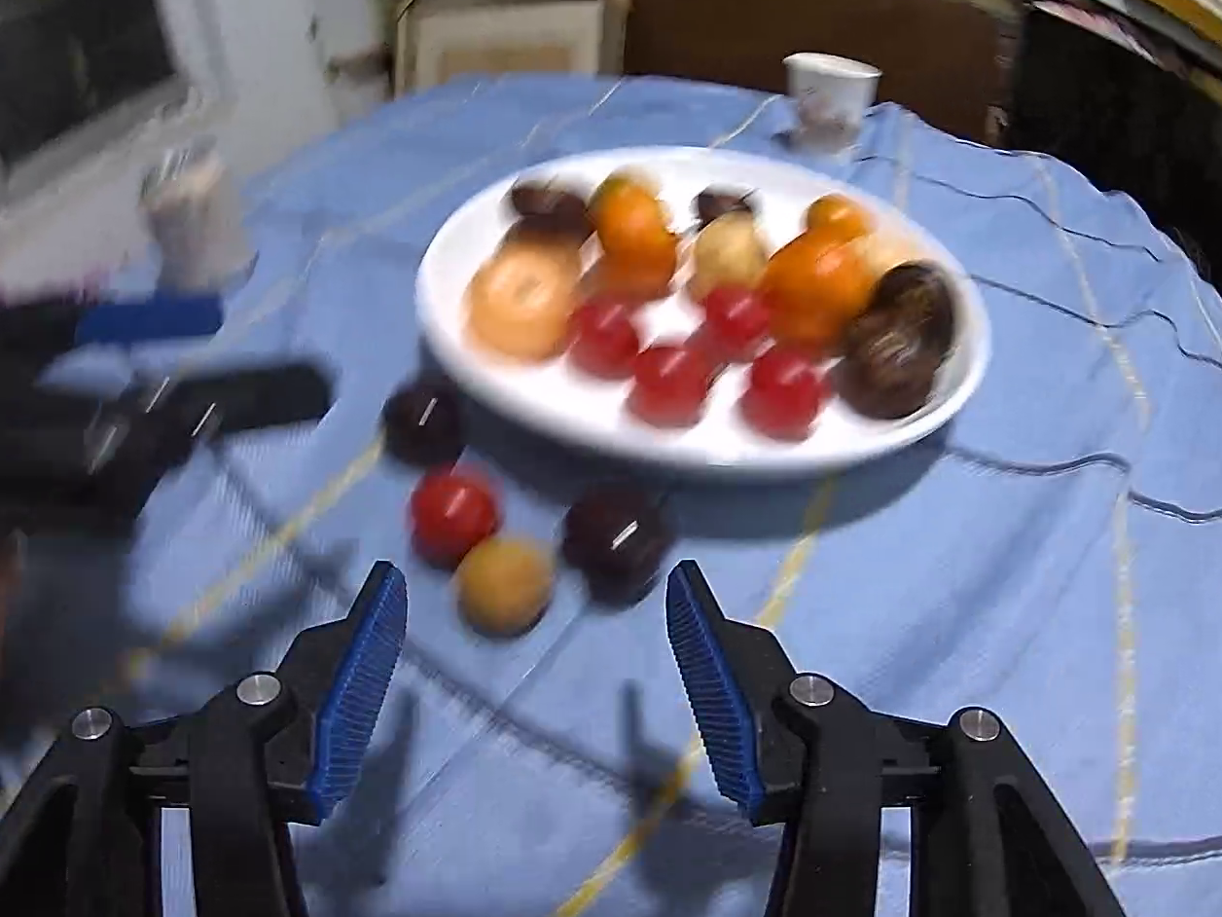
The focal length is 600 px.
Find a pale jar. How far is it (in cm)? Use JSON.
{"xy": [196, 217], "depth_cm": 31.0}
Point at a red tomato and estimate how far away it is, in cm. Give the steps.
Position in the image: (453, 515)
Edge pixels: (413, 545), (487, 481)
Span in pixels = sqrt((487 - 413)**2 + (545 - 481)**2) = 98 px
Actual span ~ 3.2 cm
Distance from the camera = focal length * actual span / span in pixels = 600 * 3.2 / 98 = 19.6 cm
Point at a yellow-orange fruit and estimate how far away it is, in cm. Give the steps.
Position in the image: (504, 588)
Edge pixels: (503, 536), (503, 638)
Span in pixels = 638 - 536 = 102 px
Actual span ~ 3.0 cm
Distance from the camera = focal length * actual span / span in pixels = 600 * 3.0 / 102 = 17.6 cm
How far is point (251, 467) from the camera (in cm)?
22.8
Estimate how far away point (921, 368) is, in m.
0.190
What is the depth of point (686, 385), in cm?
20.3
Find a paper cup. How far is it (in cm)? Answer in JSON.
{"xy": [828, 95], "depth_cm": 37.6}
